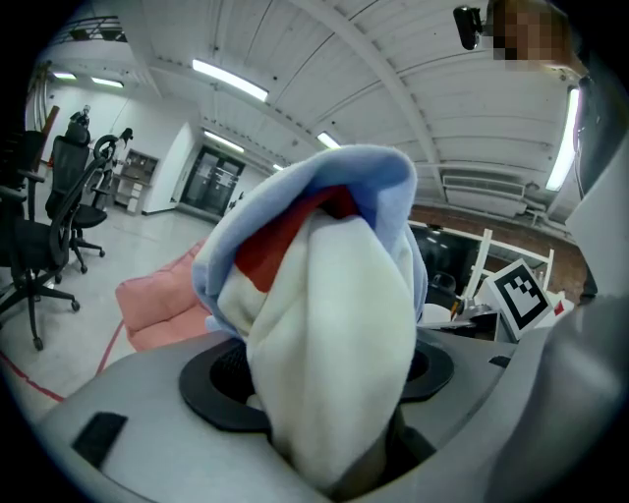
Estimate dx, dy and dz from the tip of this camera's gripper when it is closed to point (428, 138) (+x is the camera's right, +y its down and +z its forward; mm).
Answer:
(1465, -1558, 1308)

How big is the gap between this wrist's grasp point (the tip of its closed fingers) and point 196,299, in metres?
0.712

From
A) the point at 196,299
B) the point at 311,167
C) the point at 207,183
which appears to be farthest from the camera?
the point at 207,183

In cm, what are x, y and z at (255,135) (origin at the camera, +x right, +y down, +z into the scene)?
(-163.5, -299.8, 310.5)

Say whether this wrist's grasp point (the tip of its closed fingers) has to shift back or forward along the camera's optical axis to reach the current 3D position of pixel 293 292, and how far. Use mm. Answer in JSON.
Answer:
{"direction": "back", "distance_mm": 45}

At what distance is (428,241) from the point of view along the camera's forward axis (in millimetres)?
1904

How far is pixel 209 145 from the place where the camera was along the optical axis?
3.361 metres

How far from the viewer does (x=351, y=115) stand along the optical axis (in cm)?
173.8

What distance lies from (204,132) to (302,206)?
16.492ft

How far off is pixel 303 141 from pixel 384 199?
374.8 cm

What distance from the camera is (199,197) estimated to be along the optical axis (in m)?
3.726

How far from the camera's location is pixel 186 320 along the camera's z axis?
44.4 cm

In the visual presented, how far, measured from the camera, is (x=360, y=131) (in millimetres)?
2000

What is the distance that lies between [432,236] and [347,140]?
2219mm

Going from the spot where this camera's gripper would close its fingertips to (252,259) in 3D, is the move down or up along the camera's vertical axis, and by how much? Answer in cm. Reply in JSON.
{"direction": "up", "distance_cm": 4.9}

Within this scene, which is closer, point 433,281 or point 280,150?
point 433,281

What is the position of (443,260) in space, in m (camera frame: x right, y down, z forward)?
(1.726, 0.140, 1.692)

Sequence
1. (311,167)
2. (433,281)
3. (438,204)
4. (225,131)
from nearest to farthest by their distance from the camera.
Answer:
(311,167)
(433,281)
(438,204)
(225,131)

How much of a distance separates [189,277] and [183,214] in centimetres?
492.4

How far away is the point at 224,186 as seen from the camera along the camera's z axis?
402.6 centimetres

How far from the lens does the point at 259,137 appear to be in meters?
3.154

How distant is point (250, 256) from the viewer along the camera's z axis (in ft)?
0.239

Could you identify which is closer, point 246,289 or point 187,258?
point 246,289

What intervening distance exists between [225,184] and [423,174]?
5245 mm

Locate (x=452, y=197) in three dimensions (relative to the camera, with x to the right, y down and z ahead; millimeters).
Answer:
(2370, -934, 2016)

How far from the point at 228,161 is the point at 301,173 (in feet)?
17.903

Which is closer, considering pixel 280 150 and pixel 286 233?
pixel 286 233
